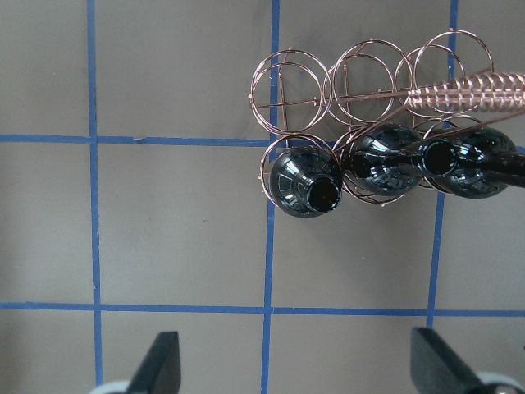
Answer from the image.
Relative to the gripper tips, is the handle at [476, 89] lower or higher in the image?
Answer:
higher
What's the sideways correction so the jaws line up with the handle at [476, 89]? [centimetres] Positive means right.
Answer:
10
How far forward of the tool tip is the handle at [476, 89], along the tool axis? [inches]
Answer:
2
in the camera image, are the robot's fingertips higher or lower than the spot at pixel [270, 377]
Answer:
higher
